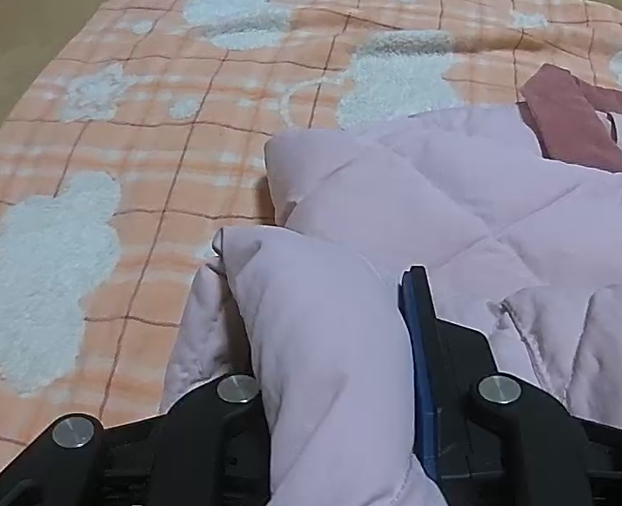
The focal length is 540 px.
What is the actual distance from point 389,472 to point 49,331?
9.48 inches

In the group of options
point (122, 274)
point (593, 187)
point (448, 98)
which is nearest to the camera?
point (593, 187)

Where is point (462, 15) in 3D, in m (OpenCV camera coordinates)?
(0.139, -0.217, 0.445)

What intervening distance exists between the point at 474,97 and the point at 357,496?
0.370 m

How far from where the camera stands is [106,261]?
28.7cm

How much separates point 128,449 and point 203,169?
265mm

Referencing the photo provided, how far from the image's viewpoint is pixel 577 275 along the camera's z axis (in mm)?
212

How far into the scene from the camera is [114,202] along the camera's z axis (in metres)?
0.312

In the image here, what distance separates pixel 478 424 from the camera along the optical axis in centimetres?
8.0

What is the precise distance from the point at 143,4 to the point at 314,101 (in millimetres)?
200

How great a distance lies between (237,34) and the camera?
409mm

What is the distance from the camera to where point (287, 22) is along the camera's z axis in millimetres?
418

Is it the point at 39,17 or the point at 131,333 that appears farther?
the point at 39,17

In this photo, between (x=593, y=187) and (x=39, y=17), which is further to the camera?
(x=39, y=17)

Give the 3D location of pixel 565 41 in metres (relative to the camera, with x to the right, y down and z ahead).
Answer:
(0.238, -0.193, 0.433)

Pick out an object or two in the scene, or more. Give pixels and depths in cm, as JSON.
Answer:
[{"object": "peach checked blanket", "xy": [123, 162], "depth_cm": 33.1}]

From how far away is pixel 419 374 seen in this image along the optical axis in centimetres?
9.0

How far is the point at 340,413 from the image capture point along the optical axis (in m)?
0.078
